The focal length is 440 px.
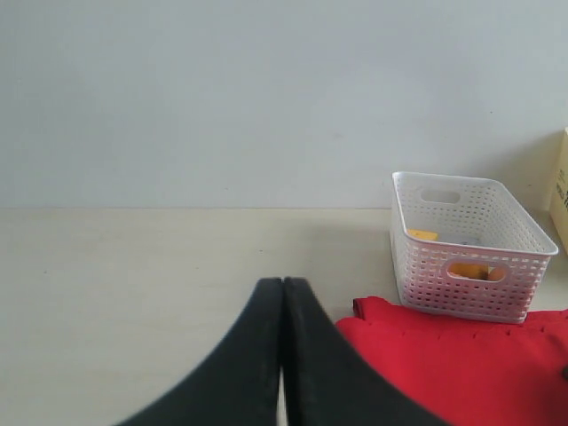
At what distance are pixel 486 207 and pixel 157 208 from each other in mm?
506

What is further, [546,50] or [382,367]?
[546,50]

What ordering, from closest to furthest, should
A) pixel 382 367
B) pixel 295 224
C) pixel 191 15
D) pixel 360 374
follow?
pixel 360 374, pixel 382 367, pixel 191 15, pixel 295 224

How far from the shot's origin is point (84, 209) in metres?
0.73

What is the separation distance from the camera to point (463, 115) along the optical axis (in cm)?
67.1

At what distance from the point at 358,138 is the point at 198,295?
343 mm

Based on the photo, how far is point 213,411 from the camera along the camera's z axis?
60 mm

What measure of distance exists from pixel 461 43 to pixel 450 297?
369 mm

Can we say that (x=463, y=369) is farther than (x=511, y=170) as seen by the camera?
No

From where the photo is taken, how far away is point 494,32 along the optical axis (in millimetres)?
615

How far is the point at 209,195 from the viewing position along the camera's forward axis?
2.395 feet

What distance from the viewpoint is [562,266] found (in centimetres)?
58.3

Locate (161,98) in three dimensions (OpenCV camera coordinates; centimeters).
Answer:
(-18.1, -14.1, 65.5)

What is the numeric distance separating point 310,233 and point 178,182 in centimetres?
23.4

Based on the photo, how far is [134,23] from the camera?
1.994 feet

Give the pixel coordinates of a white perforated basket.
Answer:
(466, 244)

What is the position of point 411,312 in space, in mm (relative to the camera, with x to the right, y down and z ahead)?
(139, 129, 472)

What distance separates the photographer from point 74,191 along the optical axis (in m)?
0.72
